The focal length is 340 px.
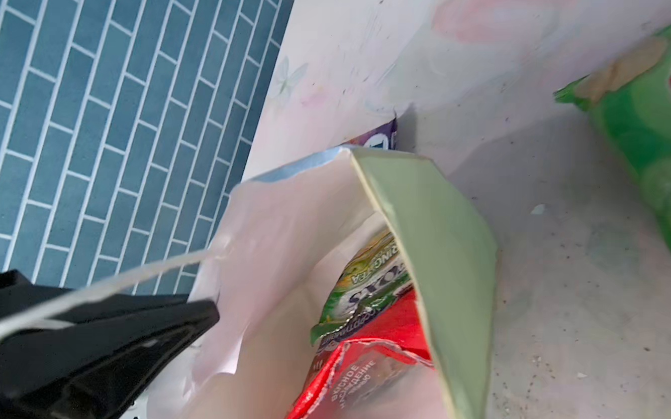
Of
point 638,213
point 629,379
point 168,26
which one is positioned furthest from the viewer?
point 168,26

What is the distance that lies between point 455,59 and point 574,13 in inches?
4.60

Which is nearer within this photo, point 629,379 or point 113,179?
point 629,379

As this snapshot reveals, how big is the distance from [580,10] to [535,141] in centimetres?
12.4

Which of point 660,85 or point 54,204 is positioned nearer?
point 660,85

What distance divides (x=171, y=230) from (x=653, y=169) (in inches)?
28.19

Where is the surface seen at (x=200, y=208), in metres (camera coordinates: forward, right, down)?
(0.733, -0.300, 0.001)

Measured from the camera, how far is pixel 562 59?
14.57 inches

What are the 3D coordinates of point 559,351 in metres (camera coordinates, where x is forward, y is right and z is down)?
(0.289, 0.186, 0.113)

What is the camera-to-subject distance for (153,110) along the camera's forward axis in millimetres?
645

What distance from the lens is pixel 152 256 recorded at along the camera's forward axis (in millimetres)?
669

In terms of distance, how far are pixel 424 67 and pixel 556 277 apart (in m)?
0.299

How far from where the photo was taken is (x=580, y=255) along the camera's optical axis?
302 mm

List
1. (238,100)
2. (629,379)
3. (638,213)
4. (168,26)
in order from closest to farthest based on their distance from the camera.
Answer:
(629,379)
(638,213)
(168,26)
(238,100)

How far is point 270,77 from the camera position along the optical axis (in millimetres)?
821

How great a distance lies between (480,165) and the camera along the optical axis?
15.31 inches

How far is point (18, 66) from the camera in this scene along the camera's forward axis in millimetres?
501

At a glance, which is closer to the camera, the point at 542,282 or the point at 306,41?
the point at 542,282

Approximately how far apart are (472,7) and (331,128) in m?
0.233

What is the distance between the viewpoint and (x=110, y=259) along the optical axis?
612 millimetres

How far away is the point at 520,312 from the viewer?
0.316 meters

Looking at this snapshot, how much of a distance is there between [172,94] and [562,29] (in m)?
0.614

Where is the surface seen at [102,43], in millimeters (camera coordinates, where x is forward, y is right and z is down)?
(576, -395, -259)
